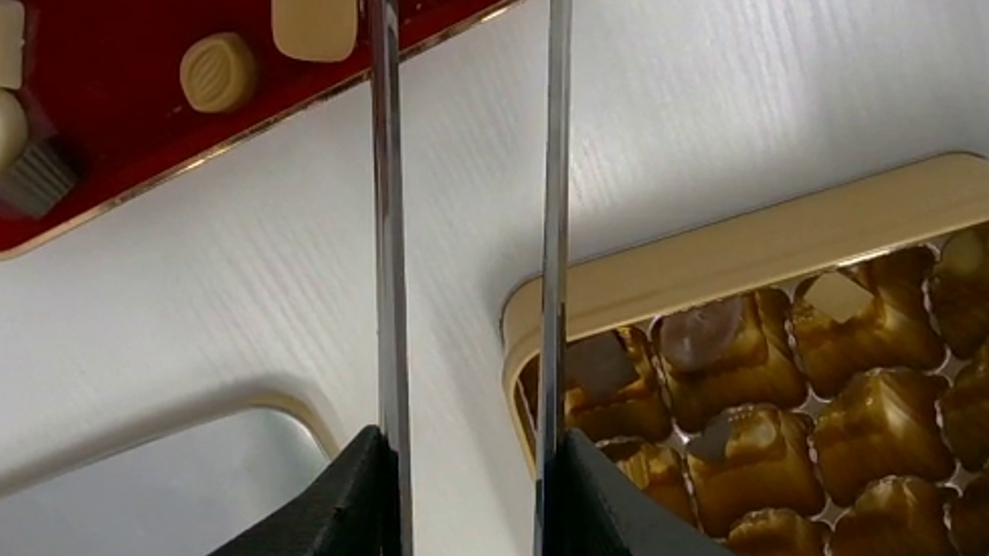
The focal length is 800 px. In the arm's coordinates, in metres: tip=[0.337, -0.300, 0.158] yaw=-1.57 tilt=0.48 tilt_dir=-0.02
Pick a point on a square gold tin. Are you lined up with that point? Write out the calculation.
Square gold tin: at (913, 348)
Going straight down, the gripper lands at: (470, 246)
Offset right in the image ≈ 0.139 m
Offset up in the image ≈ -0.021 m
Image right, in the arm's axes = (cos(yaw), sin(yaw)) = (cos(-1.57), sin(-1.57)) = (0.001, -1.000)
Image up, in the arm's axes = (-sin(yaw), cos(yaw)) = (1.000, 0.001)
Move = offset right × image right + offset up × image up = 0.139 × (0.001, -1.000) + (-0.021) × (1.000, 0.001) = (-0.021, -0.139) m
Goal = tip + move = (0.337, -0.300) + (-0.021, -0.139) = (0.316, -0.439) m
Length of the move = √((-0.021)² + (-0.139)²) = 0.141 m
Lined up (within 0.02 m)? 0.141 ≥ 0.02, so no
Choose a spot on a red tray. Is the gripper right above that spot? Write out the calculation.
Red tray: at (116, 5)
Going straight down, the gripper lands at: (470, 246)
Offset right in the image ≈ -0.110 m
Offset up in the image ≈ 0.078 m
Image right, in the arm's axes = (cos(yaw), sin(yaw)) = (cos(-1.57), sin(-1.57)) = (0.001, -1.000)
Image up, in the arm's axes = (-sin(yaw), cos(yaw)) = (1.000, 0.001)
Move = offset right × image right + offset up × image up = -0.110 × (0.001, -1.000) + 0.078 × (1.000, 0.001) = (0.078, 0.110) m
Goal = tip + move = (0.337, -0.300) + (0.078, 0.110) = (0.415, -0.190) m
Length of the move = √(0.078² + 0.110²) = 0.135 m
Lined up (within 0.02 m)? 0.135 ≥ 0.02, so no
